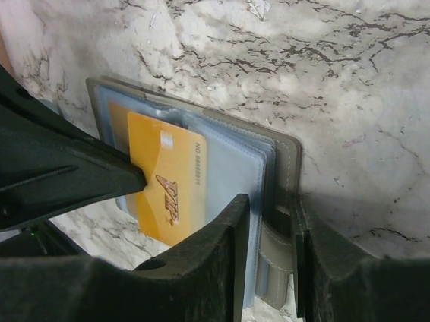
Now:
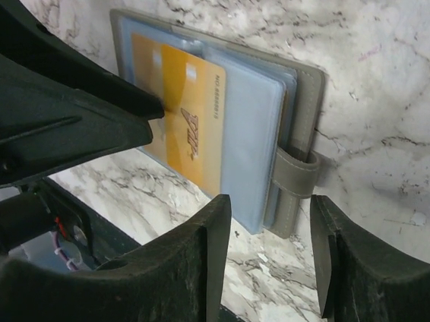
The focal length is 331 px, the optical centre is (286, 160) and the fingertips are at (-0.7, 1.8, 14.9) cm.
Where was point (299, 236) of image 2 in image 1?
[289, 311]
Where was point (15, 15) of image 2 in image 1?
out of view
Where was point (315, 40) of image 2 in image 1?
[296, 122]
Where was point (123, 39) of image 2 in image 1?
[100, 106]
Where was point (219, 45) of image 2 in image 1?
[197, 112]
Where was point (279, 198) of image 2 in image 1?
[267, 271]
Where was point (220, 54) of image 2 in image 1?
[198, 122]
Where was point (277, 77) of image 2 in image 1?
[256, 146]
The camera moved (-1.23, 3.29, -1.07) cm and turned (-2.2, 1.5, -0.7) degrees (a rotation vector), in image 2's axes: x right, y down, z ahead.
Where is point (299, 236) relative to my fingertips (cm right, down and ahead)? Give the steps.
In image 1: (289, 311)
Lens distortion: small
Corrected for the turn = (289, 311) rotated by (2.2, -1.5, 0.7) degrees = (279, 296)
Disparity in y = 296 - 236 = 60 px
Pixels from centre = 296 - 160 = 136 px
Depth = (focal length × move down - pixels from centre × move ahead) / disparity = (331 × 3.29 - 136 × (-1.07)) / 60 = (1088.99 - (-145.52)) / 60 = 1234.51 / 60 = 20.6 cm
Right of the camera = (x - centre x) × depth / focal length = (299 - 286) × 20.6 / 331 = 0.8 cm
Down from the camera = (y - centre y) × depth / focal length = (236 - 160) × 20.6 / 331 = 4.7 cm
Offset = (right, down, depth) - fingertips = (0.8, 4.7, 20.6) - (-0.7, 1.8, 14.9) = (1.5, 2.9, 5.7) cm
Would the fingertips close on that exact spot? no
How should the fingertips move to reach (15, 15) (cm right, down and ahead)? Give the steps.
In image 1: out of view, so can't triangulate
Depth ≈ 17.7 cm
Right of the camera ≈ -14.7 cm
Down from the camera ≈ -7.9 cm
Offset = (right, down, depth) - fingertips = (-14.7, -7.9, 17.7) - (-0.7, 1.8, 14.9) = (-14.0, -9.7, 2.8) cm
Would the fingertips close on that exact spot? no
